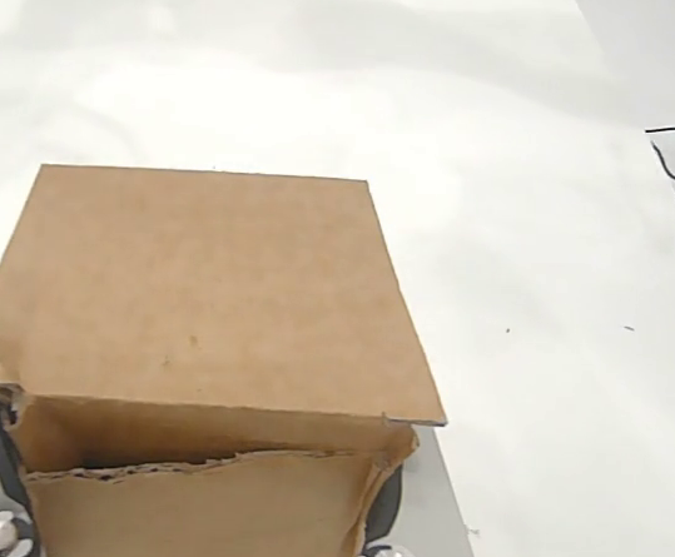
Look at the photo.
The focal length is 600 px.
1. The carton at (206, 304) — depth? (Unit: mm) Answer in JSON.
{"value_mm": 112}
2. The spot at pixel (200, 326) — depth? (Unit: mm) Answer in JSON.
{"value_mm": 106}
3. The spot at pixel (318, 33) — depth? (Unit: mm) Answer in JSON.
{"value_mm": 422}
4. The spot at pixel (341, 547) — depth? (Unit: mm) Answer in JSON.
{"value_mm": 120}
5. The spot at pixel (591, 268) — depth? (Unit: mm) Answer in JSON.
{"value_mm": 300}
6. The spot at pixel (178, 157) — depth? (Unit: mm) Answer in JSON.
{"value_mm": 306}
